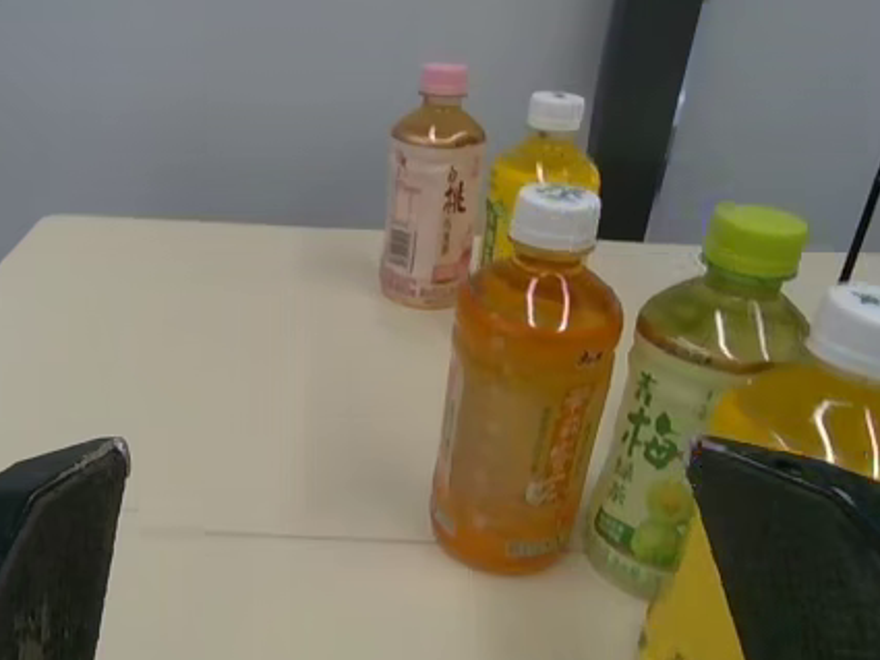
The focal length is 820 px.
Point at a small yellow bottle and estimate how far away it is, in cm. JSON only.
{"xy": [547, 158], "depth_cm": 43.7}
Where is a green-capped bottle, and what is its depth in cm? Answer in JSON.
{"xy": [725, 323], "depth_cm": 27.4}
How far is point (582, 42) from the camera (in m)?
0.745
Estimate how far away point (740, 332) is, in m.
0.272
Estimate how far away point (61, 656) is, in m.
0.077
